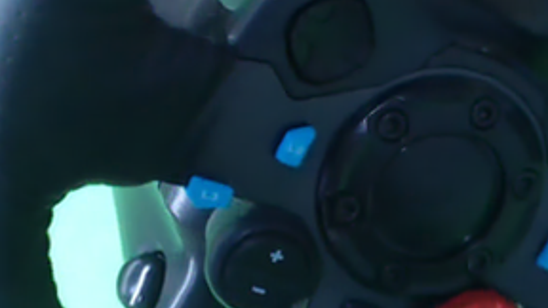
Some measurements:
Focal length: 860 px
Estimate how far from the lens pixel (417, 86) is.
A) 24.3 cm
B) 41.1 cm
A) 24.3 cm
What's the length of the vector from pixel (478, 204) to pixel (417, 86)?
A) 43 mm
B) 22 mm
A) 43 mm
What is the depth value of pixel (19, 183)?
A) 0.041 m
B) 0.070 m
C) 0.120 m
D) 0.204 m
D) 0.204 m
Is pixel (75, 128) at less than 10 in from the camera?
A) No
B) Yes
B) Yes
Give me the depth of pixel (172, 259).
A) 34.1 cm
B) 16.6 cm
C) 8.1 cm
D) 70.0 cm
A) 34.1 cm
